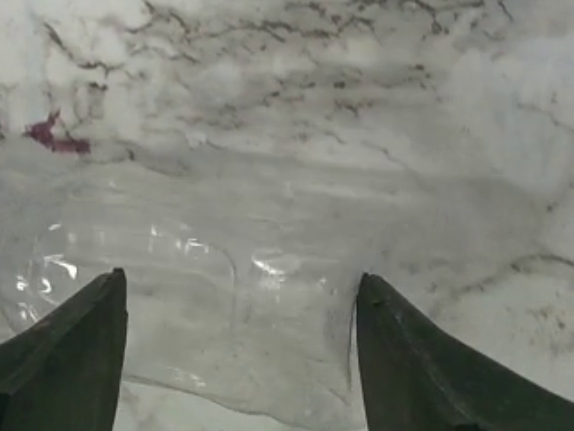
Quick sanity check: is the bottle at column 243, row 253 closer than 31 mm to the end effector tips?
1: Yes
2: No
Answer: 2
